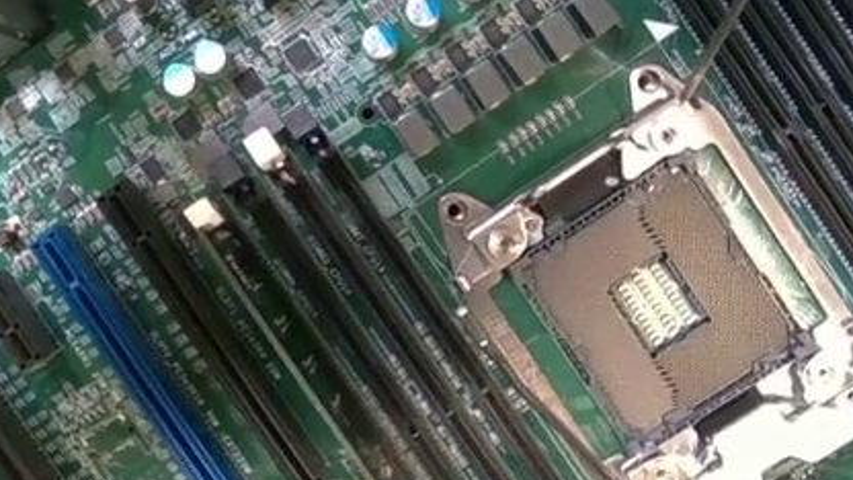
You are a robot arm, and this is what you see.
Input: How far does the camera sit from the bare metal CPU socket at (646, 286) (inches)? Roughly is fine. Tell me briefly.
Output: The bare metal CPU socket at (646, 286) appears at a camera distance of 8in.
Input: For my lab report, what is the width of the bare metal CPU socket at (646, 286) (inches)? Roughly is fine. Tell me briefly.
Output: Width-wise, the bare metal CPU socket at (646, 286) comes in at 2in.
